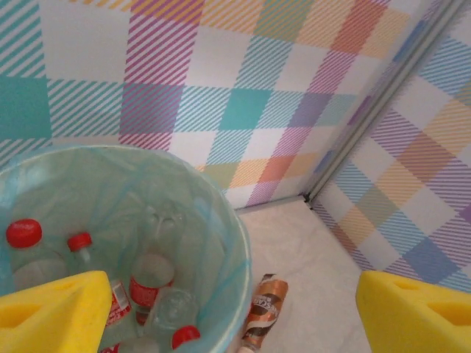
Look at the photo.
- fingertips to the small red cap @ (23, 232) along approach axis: 17.2 cm
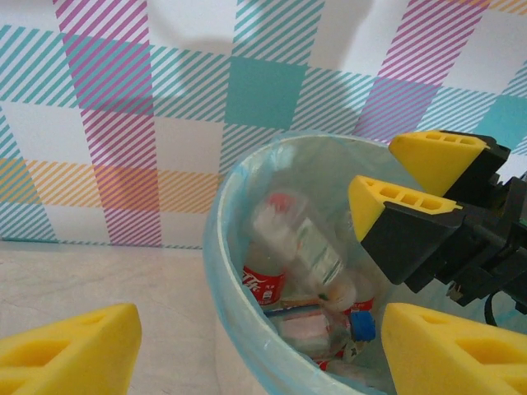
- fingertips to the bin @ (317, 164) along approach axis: 28.1 cm
